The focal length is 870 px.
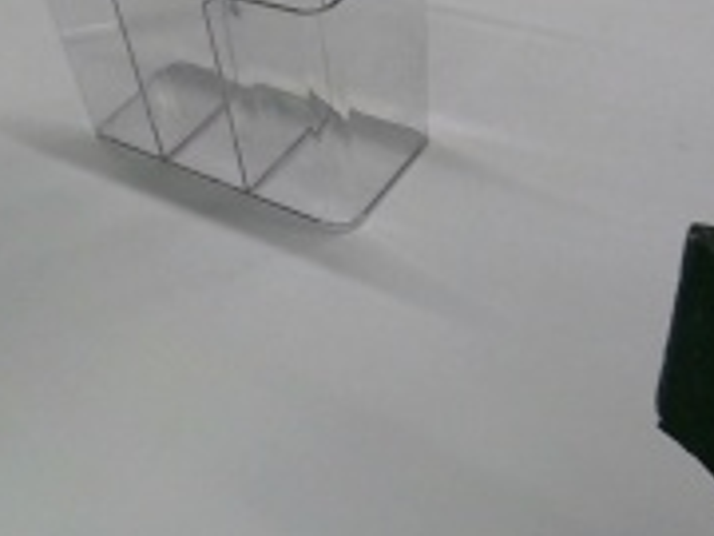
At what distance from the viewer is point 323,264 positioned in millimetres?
284

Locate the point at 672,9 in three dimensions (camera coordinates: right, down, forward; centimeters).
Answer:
(12.5, -10.4, 36.3)

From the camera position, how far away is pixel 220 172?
0.31 meters

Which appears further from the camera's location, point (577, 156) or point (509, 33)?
point (509, 33)

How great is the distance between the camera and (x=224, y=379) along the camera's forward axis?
25.6 centimetres

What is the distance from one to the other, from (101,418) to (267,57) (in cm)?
11.7

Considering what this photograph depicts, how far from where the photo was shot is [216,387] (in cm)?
25.5

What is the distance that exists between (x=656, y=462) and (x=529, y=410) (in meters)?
0.03

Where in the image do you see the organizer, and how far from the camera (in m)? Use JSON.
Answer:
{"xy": [232, 33], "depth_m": 0.251}

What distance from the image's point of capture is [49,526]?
0.23 meters

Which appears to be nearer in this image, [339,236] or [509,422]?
[509,422]

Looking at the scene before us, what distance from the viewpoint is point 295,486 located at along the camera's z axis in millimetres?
232

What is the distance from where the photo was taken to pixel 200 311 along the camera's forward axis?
10.82 inches

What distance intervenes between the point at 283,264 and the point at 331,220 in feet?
0.07

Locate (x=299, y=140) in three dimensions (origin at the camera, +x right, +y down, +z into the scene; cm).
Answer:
(-1.9, -4.0, 27.1)

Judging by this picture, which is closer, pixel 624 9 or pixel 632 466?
pixel 632 466

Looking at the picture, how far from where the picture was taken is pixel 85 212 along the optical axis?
312 mm

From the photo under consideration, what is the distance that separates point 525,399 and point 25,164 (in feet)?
0.70
